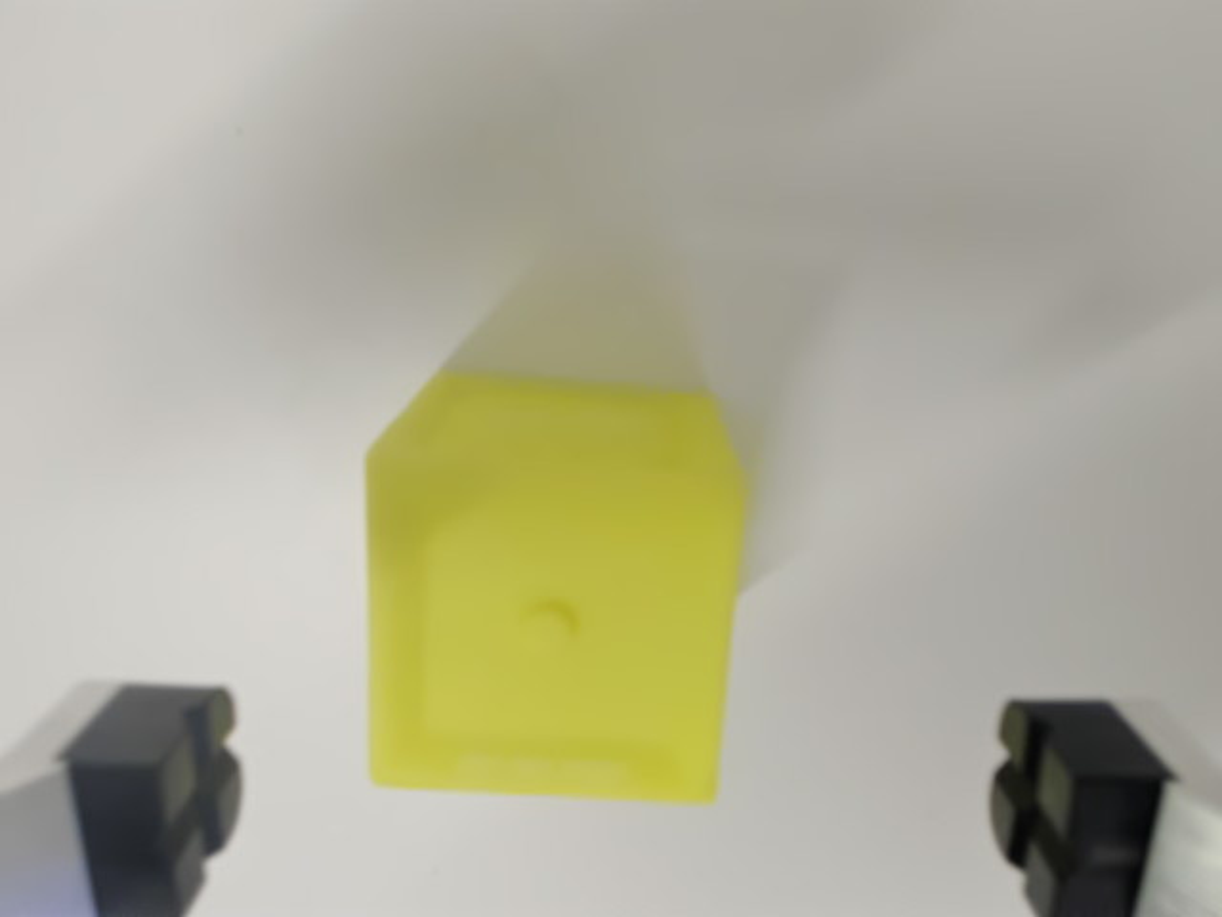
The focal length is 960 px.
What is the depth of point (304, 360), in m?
0.182
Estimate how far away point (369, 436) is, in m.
0.187
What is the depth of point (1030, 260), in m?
0.177
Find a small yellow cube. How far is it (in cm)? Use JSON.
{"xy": [558, 520], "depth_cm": 13.6}
